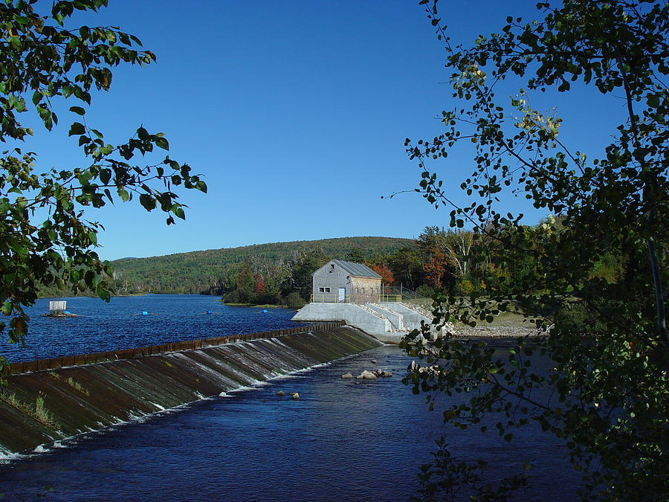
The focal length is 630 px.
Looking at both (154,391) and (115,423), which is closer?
(115,423)

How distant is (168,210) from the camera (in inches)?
151

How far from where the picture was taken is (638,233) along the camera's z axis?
4906mm

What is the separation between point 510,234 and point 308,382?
2742cm

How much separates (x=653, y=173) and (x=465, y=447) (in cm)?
1596

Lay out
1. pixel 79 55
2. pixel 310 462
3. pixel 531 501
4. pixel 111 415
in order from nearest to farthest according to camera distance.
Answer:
pixel 79 55
pixel 531 501
pixel 310 462
pixel 111 415

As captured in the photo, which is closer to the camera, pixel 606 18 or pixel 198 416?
pixel 606 18

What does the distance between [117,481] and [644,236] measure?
13835mm

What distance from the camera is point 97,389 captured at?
21.7 m

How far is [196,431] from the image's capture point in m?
20.1

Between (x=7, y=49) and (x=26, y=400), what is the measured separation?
1670cm

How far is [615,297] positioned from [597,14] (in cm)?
215

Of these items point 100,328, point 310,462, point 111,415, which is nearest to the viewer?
point 310,462

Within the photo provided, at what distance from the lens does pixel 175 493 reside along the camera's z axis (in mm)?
14234

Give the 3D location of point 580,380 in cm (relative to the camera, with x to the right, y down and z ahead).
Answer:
(197, 104, 508)

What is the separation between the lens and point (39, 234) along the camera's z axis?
159 inches

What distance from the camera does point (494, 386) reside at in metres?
4.85

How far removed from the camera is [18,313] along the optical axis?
4023 millimetres

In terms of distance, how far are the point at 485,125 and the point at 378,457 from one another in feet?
46.5

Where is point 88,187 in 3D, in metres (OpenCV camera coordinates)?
(-1.45, -0.37, 3.72)

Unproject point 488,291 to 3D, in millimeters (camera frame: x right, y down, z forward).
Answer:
(1262, 328, 5180)

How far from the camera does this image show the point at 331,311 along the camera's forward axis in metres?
63.7

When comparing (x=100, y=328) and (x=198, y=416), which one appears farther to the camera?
(x=100, y=328)
